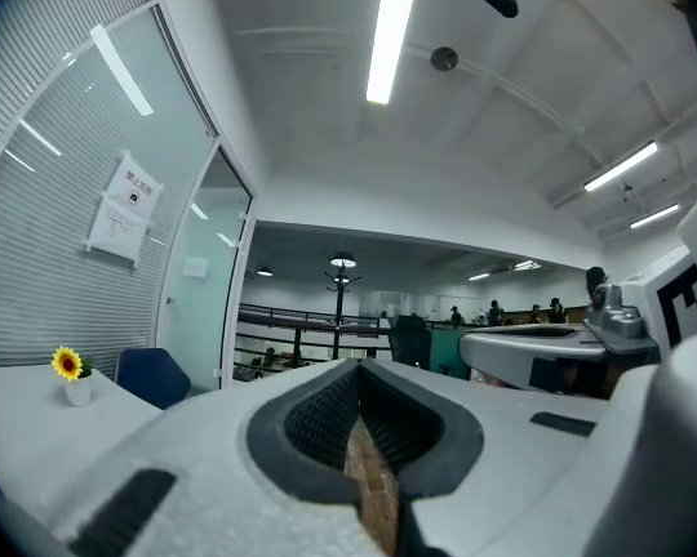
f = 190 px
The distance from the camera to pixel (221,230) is 1.70 metres.
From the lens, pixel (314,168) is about 2.47 metres away.
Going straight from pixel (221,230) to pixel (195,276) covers 0.55 metres.
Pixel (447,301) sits 4.84 metres from the camera.
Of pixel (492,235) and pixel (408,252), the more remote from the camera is pixel (408,252).
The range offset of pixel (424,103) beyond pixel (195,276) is 0.42 metres.
